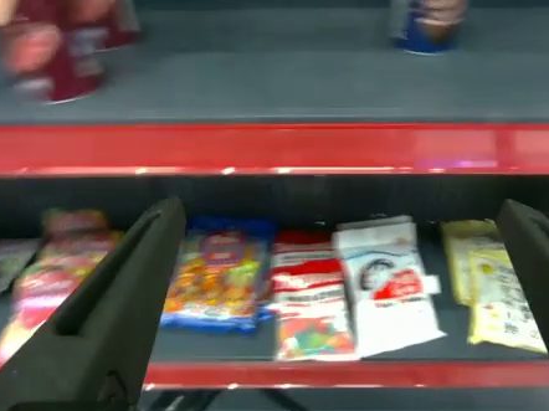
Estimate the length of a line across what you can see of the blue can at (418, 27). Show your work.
True size: about 7.1 cm
Edge pixels: (391, 27), (457, 27)
Size in pixels = 457 - 391 = 66 px
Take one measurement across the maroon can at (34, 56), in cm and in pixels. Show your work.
True size: about 6.4 cm
Edge pixels: (10, 70), (75, 34)
Size in pixels = sqrt((75 - 10)^2 + (70 - 34)^2) = 74 px
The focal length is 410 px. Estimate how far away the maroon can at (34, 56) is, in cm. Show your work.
Distance from the camera = focal length * true size / size in pixels = 410 * 6.4 / 74 = 35.5 cm
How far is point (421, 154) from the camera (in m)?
0.33
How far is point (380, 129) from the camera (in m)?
0.33
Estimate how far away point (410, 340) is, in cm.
63.9
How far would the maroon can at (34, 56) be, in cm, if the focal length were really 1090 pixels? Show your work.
Distance from the camera = focal length * true size / size in pixels = 1090 * 6.4 / 74 = 94.3 cm
